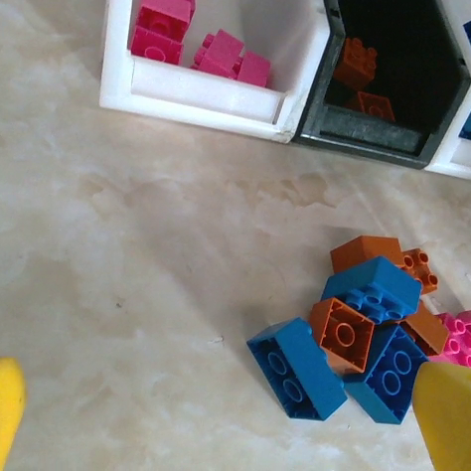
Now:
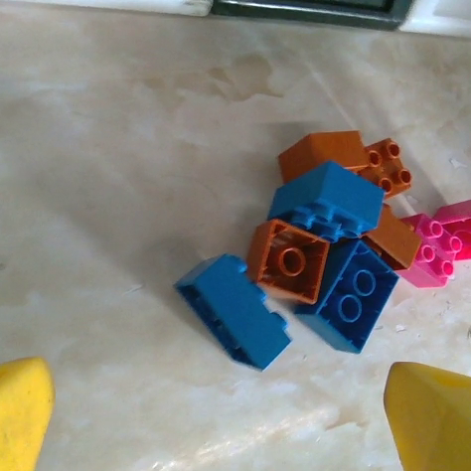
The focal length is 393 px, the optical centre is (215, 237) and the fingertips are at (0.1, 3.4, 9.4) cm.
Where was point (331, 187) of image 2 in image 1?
[382, 275]
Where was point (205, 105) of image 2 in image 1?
[277, 206]
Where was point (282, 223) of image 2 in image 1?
[339, 301]
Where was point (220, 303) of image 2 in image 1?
[293, 356]
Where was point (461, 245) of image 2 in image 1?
out of view
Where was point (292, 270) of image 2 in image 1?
[345, 342]
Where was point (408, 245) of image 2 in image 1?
[439, 335]
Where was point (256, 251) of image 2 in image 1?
[315, 323]
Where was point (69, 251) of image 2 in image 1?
[169, 301]
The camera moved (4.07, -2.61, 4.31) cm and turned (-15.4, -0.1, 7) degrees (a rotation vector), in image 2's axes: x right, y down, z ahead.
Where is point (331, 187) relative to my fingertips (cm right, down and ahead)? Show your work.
Match in image 1: (382, 275)
Lens distortion: small
Without the rotation = (382, 275) rotated by (15.4, 0.1, -7) degrees = (383, 148)
Disparity in x = 383 − 331 = 52 px
Pixels from centre = 383 − 215 = 168 px
Depth = (focal length × move right − pixels from centre × move ahead) / disparity = (393 × 4.07 − 168 × 4.31) / 52 = (1599.51 − 724.08) / 52 = 875.43 / 52 = 16.8 cm
Right of the camera = (x − centre x) × depth / focal length = (331 − 215) × 16.8 / 393 = 5.0 cm
Down from the camera = (y − centre y) × depth / focal length = (187 − 237) × 16.8 / 393 = -2.1 cm
Offset = (right, down, depth) − fingertips = (5.0, -2.1, 16.8) − (0.1, 3.4, 9.4) = (4.9, -5.5, 7.4) cm
Would the fingertips close on that exact spot? no
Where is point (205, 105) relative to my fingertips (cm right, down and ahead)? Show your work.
Match in image 1: (277, 206)
Lens distortion: small
Without the rotation = (277, 206) rotated by (15.4, 0.1, -7) degrees = (270, 87)
Disparity in x = 270 − 205 = 65 px
Pixels from centre = 270 − 215 = 55 px
Depth = (focal length × move right − pixels from centre × move ahead) / disparity = (393 × 4.07 − 55 × 4.31) / 65 = (1599.51 − 237.05) / 65 = 1362.46 / 65 = 21.0 cm
Right of the camera = (x − centre x) × depth / focal length = (205 − 215) × 21.0 / 393 = -0.5 cm
Down from the camera = (y − centre y) × depth / focal length = (105 − 237) × 21.0 / 393 = -7.1 cm
Offset = (right, down, depth) − fingertips = (-0.5, -7.1, 21.0) − (0.1, 3.4, 9.4) = (-0.6, -10.5, 11.6) cm
Would the fingertips close on that exact spot? no
